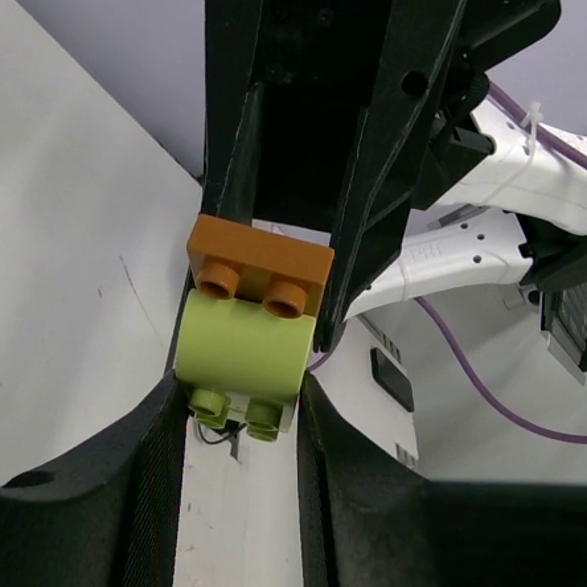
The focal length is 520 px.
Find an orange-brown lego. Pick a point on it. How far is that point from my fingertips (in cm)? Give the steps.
Where the fingertips would meet: at (243, 382), depth ≈ 14.9 cm
Orange-brown lego: at (237, 261), depth ≈ 10.9 cm
Forward = object depth − fingertip depth = 10.9 − 14.9 = -4.0 cm
Right of the fingertips ≈ 0.0 cm
Down from the fingertips ≈ -3.0 cm
Straight-line distance = √(forward² + right² + down²) = √((-4.0)² + 0.0² + (-3.0)²) = 5.0 cm
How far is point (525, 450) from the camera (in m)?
1.192
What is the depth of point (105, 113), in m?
0.592
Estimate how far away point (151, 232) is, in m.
0.576
